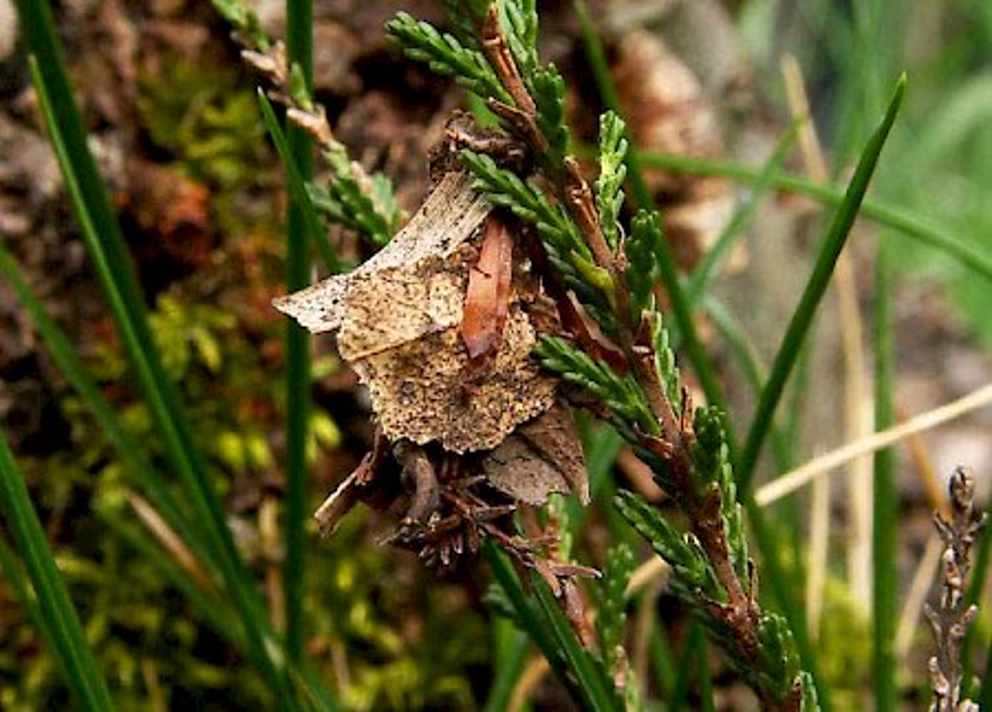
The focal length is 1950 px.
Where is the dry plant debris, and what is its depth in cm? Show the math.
Location: (450, 382)
Edge pixels: (437, 184), (477, 549)
Span in the image = √((477 - 437)² + (549 - 184)²) = 367 px
Physical span ≈ 2.4 cm
Depth = focal length · physical span / span in the image = 1950 · 2.4 / 367 = 12.8 cm
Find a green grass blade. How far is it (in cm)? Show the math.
Location: (814, 292)
Edge pixels: (739, 486), (902, 80)
Span in the image = √((902 - 739)² + (486 - 80)²) = 437 px
Physical span ≈ 3.4 cm
Depth = focal length · physical span / span in the image = 1950 · 3.4 / 437 = 15.2 cm
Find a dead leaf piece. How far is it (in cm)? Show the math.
Location: (428, 333)
Edge pixels: (395, 239), (486, 448)
Span in the image = √((486 - 395)² + (448 - 239)²) = 228 px
Physical span ≈ 1.5 cm
Depth = focal length · physical span / span in the image = 1950 · 1.5 / 228 = 12.8 cm
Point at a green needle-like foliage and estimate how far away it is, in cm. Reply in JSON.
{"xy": [611, 175], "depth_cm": 13.1}
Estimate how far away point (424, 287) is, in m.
0.127
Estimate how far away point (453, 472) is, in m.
0.129
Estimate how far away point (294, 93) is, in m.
0.155
